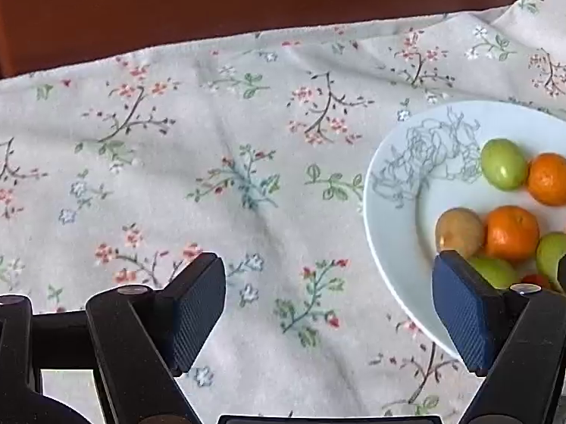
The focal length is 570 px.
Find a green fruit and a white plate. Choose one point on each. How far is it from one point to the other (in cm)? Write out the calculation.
Green fruit: pixel (505, 166), depth: about 31.6 cm
White plate: pixel (425, 170), depth: about 32.4 cm
Offset across the image: about 4.6 cm
Depth offset = 32.4 - 31.6 = 0.8 cm
Distance = sqrt(offset across the image^2 + depth offset^2) = sqrt(4.6^2 + 0.8^2) = 4.7 cm
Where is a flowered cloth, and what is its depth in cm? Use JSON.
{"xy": [58, 187], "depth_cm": 27.9}
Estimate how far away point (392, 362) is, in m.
0.25
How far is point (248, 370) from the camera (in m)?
0.23
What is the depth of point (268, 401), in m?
0.22
